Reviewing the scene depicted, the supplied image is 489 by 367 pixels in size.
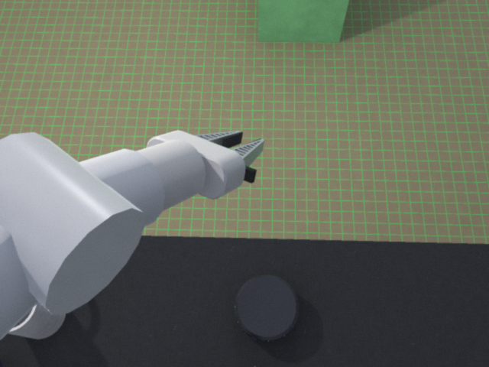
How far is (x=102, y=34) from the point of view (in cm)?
191.2

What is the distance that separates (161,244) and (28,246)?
465 millimetres

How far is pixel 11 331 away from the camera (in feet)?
1.88

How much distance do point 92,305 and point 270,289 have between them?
0.25 m

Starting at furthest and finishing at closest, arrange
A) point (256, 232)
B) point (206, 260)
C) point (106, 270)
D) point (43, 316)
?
point (256, 232) → point (206, 260) → point (43, 316) → point (106, 270)

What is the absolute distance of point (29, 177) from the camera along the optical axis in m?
0.26

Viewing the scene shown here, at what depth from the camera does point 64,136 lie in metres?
1.74

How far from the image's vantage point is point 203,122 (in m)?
1.75

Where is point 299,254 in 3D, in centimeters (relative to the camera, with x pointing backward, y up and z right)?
(-69.4, -10.2, 7.9)

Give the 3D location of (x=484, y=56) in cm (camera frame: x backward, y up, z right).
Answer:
(-182.2, 47.7, 90.4)

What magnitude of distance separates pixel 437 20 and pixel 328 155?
2.444 ft

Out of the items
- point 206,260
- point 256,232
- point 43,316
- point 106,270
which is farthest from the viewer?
point 256,232

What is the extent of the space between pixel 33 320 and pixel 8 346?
4.34 inches

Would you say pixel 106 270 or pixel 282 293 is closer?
pixel 106 270

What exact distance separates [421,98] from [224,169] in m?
1.57

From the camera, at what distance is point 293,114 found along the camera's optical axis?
5.740 feet

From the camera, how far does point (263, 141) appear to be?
0.47m

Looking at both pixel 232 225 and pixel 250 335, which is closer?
pixel 250 335

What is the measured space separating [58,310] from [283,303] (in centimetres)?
40.8

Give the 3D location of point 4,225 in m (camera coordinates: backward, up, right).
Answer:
(-0.248, -0.021, -0.123)

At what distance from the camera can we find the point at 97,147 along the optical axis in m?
1.72

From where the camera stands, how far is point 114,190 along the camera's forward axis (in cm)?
28.7
